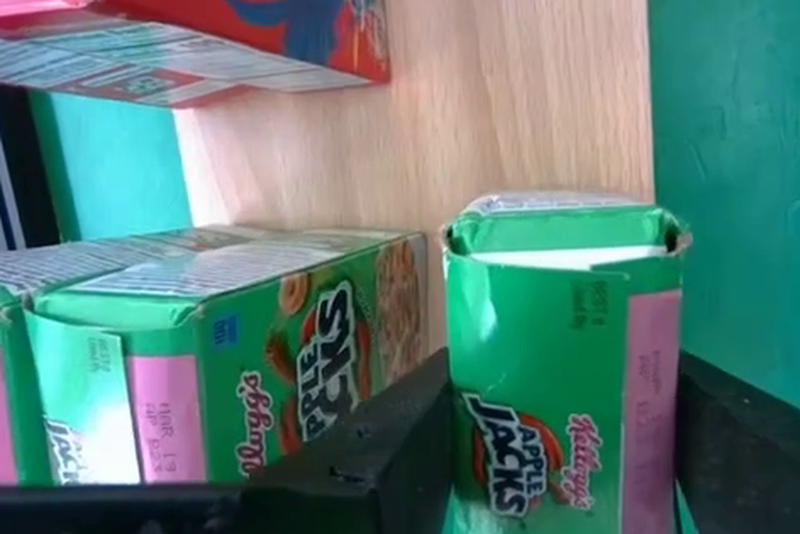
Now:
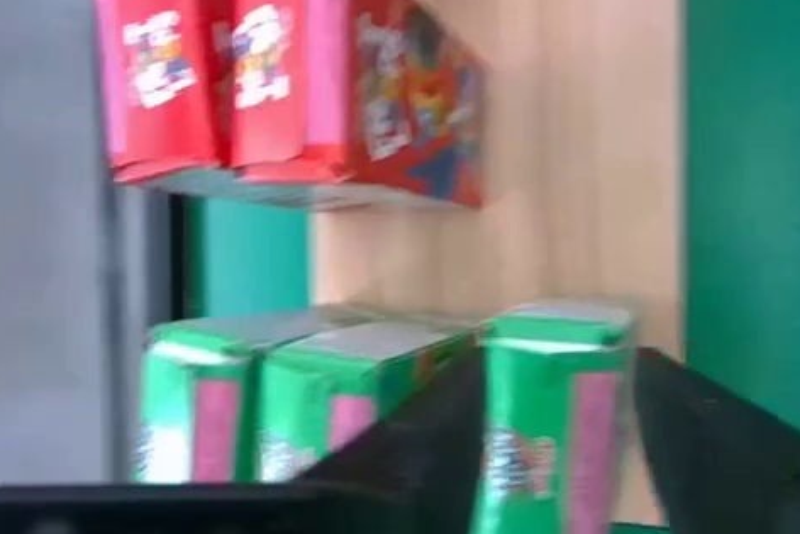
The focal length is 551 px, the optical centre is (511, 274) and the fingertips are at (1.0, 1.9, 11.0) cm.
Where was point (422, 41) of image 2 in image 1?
out of view
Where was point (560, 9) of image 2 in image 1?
out of view
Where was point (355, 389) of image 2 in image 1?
[164, 343]
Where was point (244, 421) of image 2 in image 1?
[22, 402]
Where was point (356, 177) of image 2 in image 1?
[107, 3]
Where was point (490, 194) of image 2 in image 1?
[400, 60]
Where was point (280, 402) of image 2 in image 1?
[56, 371]
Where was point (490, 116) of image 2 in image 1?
out of view
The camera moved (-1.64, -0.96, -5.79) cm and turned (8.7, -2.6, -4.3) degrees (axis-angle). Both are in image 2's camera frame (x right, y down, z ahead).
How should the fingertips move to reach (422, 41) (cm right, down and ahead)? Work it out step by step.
In image 1: out of view, so can't triangulate
Depth by eye ≈ 20.4 cm
Right of the camera = (x - centre x) * depth / focal length = (422 - 511) * 20.4 / 551 = -3.3 cm
Down from the camera = (y - centre y) * depth / focal length = (41 - 274) * 20.4 / 551 = -8.6 cm
From the fingertips = (right, down, depth) - fingertips = (-3.3, -8.6, 20.4) - (1.0, 1.9, 11.0) = (-4.3, -10.5, 9.4) cm
Between the fingers? no
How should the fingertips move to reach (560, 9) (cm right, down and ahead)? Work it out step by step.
In image 1: out of view, so can't triangulate
Depth by eye ≈ 25.9 cm
Right of the camera = (x - centre x) * depth / focal length = (560 - 511) * 25.9 / 551 = 2.3 cm
Down from the camera = (y - centre y) * depth / focal length = (9 - 274) * 25.9 / 551 = -12.5 cm
From the fingertips = (right, down, depth) - fingertips = (2.3, -12.5, 25.9) - (1.0, 1.9, 11.0) = (1.3, -14.4, 14.9) cm
Between the fingers? no
